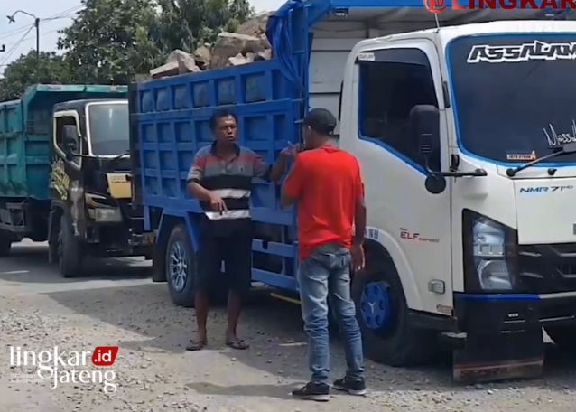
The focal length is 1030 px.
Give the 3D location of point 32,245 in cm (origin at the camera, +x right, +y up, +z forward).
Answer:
(-491, -75, 1981)

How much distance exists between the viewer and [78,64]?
32.7 metres

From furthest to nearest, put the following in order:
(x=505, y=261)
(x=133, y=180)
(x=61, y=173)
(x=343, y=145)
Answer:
(x=61, y=173) > (x=133, y=180) > (x=343, y=145) > (x=505, y=261)

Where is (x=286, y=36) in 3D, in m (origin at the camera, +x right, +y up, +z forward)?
(-0.01, 1.34, 8.18)

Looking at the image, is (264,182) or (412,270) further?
(264,182)

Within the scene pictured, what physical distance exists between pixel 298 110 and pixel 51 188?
7.20 metres

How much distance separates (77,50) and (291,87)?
2549cm

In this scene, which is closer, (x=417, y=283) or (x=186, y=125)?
(x=417, y=283)

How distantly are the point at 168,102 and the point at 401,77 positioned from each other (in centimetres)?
403

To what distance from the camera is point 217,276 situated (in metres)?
8.22

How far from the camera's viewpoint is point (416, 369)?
24.2 ft

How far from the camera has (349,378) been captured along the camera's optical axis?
6.72m

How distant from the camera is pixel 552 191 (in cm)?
657

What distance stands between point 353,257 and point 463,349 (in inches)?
37.1

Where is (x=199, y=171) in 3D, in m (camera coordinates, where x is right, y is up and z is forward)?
(-0.70, 0.27, 8.11)

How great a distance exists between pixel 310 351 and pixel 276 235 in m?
2.25

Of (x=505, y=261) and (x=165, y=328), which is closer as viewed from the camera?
(x=505, y=261)

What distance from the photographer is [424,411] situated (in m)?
6.36

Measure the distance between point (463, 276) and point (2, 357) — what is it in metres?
3.88

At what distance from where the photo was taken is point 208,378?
7.37 meters

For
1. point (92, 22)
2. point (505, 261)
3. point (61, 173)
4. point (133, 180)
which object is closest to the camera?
point (505, 261)

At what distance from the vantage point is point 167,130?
1072 cm

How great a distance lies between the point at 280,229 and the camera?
871 centimetres
